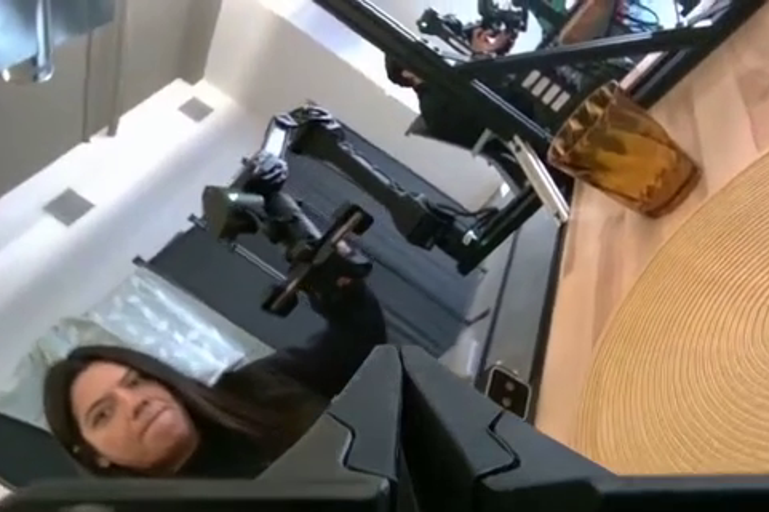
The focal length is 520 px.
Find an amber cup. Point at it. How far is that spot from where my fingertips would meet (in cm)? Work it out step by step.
Where the fingertips would meet: pixel (409, 373), depth ≈ 10.9 cm
Amber cup: pixel (614, 149), depth ≈ 46.5 cm
Forward = object depth - fingertip depth = 46.5 - 10.9 = 35.6 cm
Right of the fingertips ≈ 21.9 cm
Down from the fingertips ≈ -13.9 cm
Distance = sqrt(forward^2 + right^2 + down^2) = sqrt(35.6^2 + 21.9^2 + (-13.9)^2) = 44.0 cm
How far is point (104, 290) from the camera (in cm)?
297.9
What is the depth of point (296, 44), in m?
3.711
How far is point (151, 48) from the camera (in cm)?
354.2
